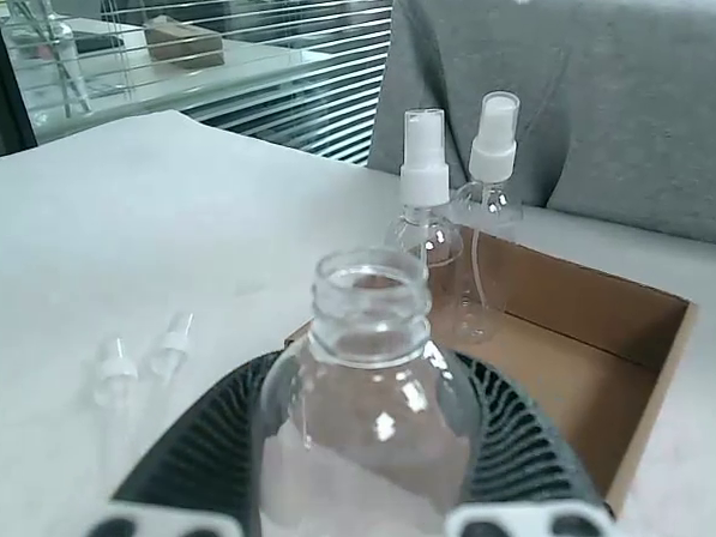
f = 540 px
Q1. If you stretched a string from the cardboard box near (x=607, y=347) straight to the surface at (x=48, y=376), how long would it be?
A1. That's roughly 32.6 centimeters.

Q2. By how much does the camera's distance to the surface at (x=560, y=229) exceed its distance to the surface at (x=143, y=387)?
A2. The surface at (x=560, y=229) sits 15.8 centimeters further back.

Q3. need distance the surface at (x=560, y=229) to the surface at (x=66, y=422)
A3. Roughly 38.6 centimeters.

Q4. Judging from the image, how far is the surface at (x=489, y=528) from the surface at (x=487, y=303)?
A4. Somewhere around 26.9 centimeters.

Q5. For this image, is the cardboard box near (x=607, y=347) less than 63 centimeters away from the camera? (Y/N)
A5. Y

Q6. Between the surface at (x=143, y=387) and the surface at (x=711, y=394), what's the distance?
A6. It comes to 31.9 centimeters.

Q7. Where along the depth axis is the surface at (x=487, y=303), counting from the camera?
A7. I'd say 33.5 centimeters.

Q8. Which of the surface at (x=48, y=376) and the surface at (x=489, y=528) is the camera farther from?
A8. My answer is the surface at (x=48, y=376).

